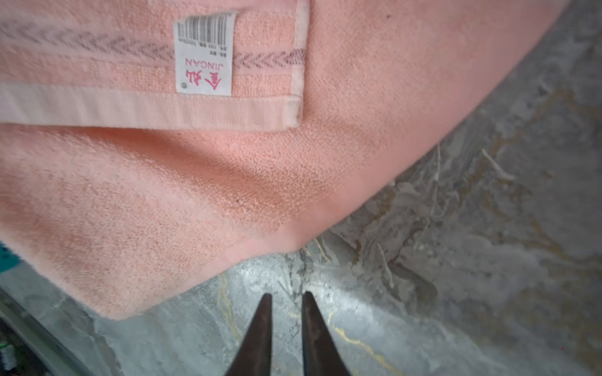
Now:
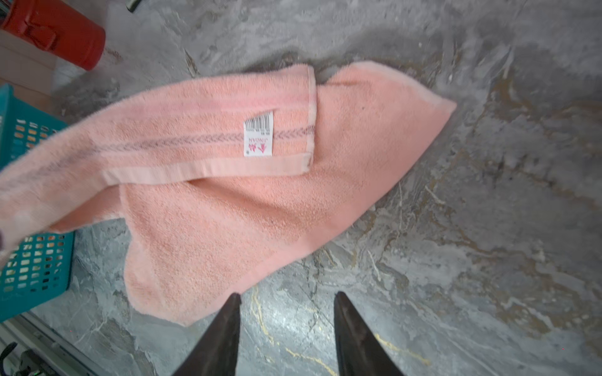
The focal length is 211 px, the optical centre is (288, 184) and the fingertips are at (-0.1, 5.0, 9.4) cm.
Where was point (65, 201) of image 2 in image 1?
out of view
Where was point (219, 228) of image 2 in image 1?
[162, 204]
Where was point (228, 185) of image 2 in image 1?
[168, 140]
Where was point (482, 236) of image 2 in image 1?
[573, 235]
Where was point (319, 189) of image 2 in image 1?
[311, 151]
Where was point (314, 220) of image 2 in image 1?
[303, 198]
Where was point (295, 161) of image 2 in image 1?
[273, 109]
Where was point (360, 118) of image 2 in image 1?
[381, 35]
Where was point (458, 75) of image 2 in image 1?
out of view
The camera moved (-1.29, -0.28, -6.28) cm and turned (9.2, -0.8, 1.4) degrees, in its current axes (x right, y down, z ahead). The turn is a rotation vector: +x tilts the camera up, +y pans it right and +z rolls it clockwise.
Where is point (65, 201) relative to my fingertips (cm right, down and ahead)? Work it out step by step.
Match in image 1: out of view, so can't triangulate
Depth by eye ≈ 19.5 cm
Right of the camera = (x - centre x) * depth / focal length = (65 - 288) * 19.5 / 211 = -20.6 cm
Down from the camera = (y - centre y) * depth / focal length = (201 - 184) * 19.5 / 211 = 1.6 cm
Offset = (right, down, depth) - fingertips = (-20.6, 1.6, 19.5) - (-0.1, 5.0, 9.4) = (-20.5, -3.4, 10.1) cm
Is that point where the fingertips would close? no
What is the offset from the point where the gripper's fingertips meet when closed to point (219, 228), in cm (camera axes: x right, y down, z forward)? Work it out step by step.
Match in image 1: (162, 204)
Lens distortion: small
Corrected for the turn = (162, 204) rotated by (-9.2, 0.8, -1.4) degrees = (163, 242)
Disparity in x = 163 - 219 = -56 px
Pixels from centre = 163 - 288 = -125 px
Depth = (focal length * move right - pixels from centre * move ahead) / disparity = (211 * (-1.29) - (-125) * (-6.28)) / (-56) = (-272.19 - 785) / (-56) = -1057.19 / (-56) = 18.9 cm
Right of the camera ≈ -6.1 cm
Down from the camera ≈ 3.7 cm
Offset = (right, down, depth) - fingertips = (-6.1, 3.7, 18.9) - (-0.1, 5.0, 9.4) = (-6.0, -1.3, 9.5) cm
Is that point where the fingertips would close? no
